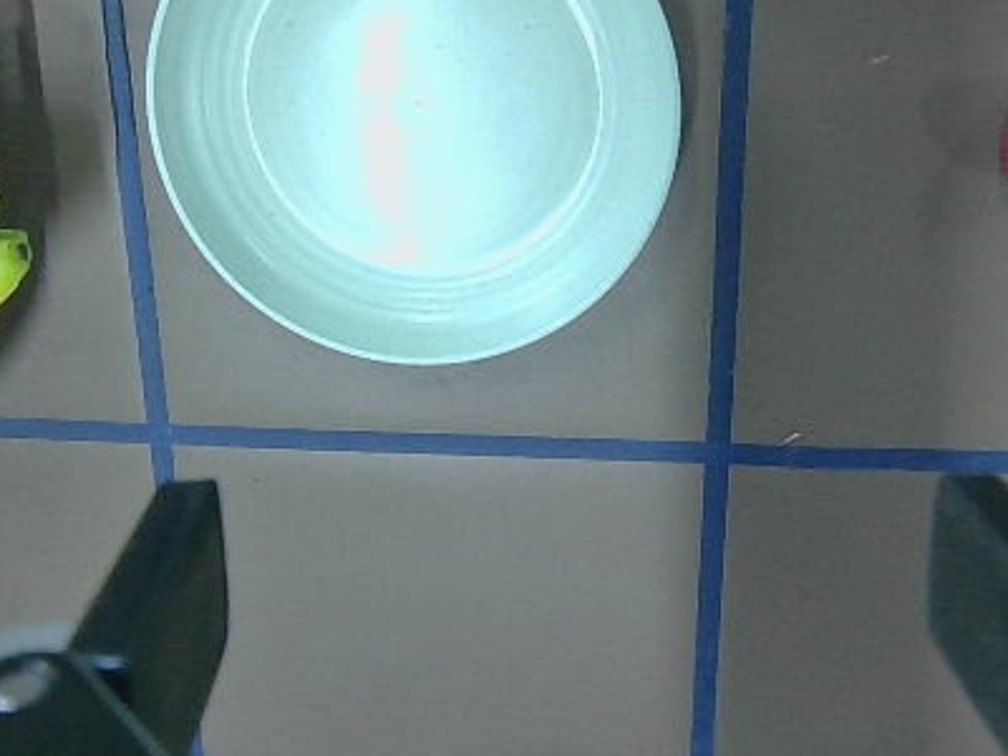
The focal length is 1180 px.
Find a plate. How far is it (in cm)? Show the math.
Position in the image: (412, 66)
Edges: (147, 97), (679, 97)
Size in the image = 679 - 147 = 532 px
True size ≈ 19.6 cm
Depth = focal length × true size / size in the image = 1180 × 19.6 / 532 = 43.5 cm
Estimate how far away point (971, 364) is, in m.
0.462
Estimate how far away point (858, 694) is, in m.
0.512
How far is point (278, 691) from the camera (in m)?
0.546
